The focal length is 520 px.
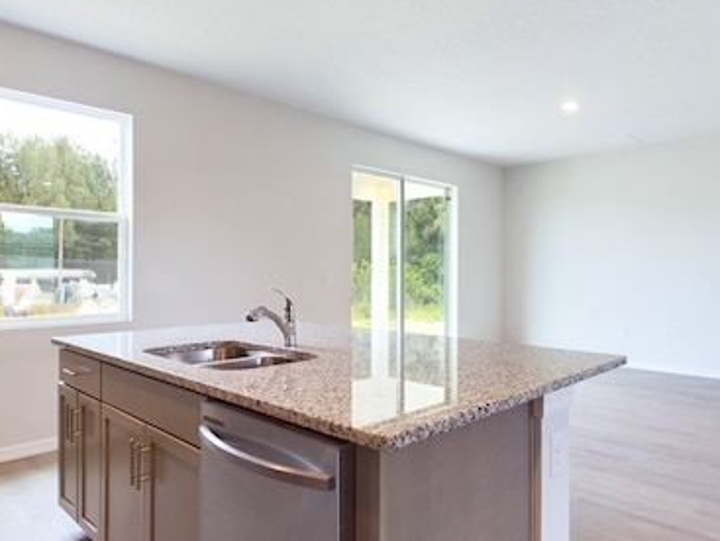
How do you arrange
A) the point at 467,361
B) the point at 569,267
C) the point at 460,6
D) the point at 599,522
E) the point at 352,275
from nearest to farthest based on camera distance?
the point at 467,361
the point at 599,522
the point at 460,6
the point at 352,275
the point at 569,267

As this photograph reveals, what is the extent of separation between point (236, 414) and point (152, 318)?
10.1 ft

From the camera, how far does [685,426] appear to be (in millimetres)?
3718

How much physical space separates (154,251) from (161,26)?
161 centimetres

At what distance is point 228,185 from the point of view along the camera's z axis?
4692 millimetres

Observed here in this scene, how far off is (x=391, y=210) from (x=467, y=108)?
6.04 ft

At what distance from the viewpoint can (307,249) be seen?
5236 millimetres

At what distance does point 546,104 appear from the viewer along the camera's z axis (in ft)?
14.9

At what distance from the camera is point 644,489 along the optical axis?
8.97 feet

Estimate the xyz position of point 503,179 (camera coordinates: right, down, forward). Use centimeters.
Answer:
(216, -136, 751)

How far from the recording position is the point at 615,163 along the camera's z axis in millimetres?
6174

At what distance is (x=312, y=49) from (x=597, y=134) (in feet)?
11.2

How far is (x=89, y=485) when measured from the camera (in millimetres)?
2446

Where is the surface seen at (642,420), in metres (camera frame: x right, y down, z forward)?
(2.30, 1.22, 3.93)

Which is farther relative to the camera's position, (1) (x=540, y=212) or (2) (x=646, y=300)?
(1) (x=540, y=212)

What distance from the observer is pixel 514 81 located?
4005mm

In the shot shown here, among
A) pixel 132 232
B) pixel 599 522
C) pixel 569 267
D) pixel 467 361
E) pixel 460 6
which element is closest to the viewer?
pixel 467 361

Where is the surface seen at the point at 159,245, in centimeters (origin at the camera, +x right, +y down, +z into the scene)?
(-145, -19, 433)

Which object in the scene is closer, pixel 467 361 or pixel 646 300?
pixel 467 361

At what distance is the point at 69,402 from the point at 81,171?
2.06m

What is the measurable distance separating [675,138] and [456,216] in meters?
2.86

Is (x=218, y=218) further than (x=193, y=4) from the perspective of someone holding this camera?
Yes

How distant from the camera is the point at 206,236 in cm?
456
